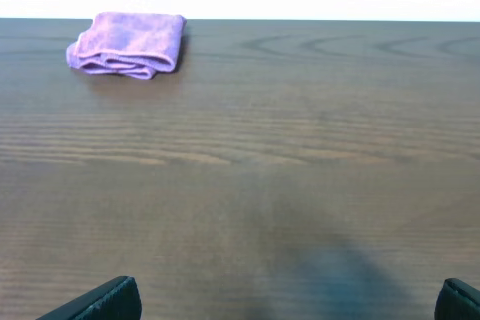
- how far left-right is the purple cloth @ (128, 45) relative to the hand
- Left by 19.8 centimeters
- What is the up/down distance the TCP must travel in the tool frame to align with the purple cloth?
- Up by 4.7 centimeters
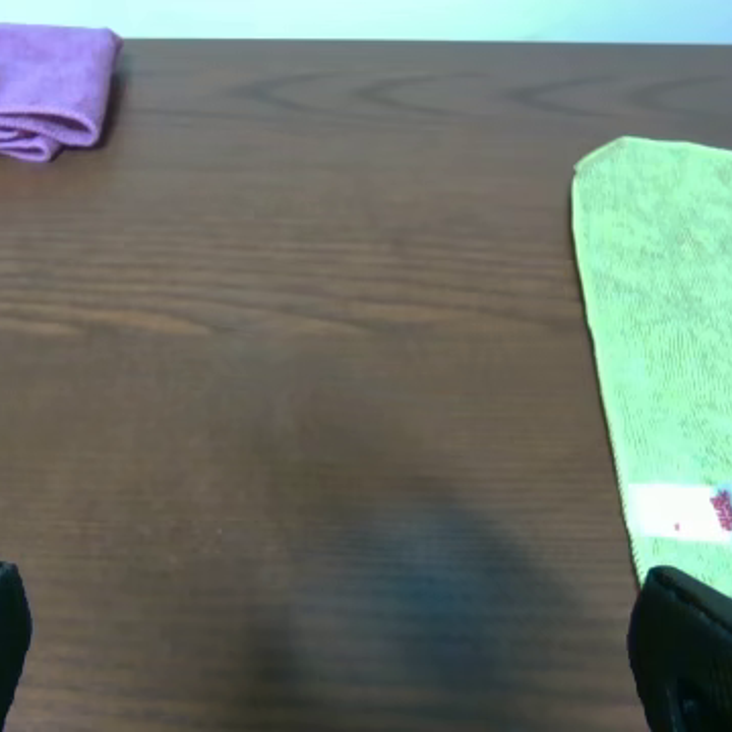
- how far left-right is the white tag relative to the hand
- Right by 13.3 centimeters
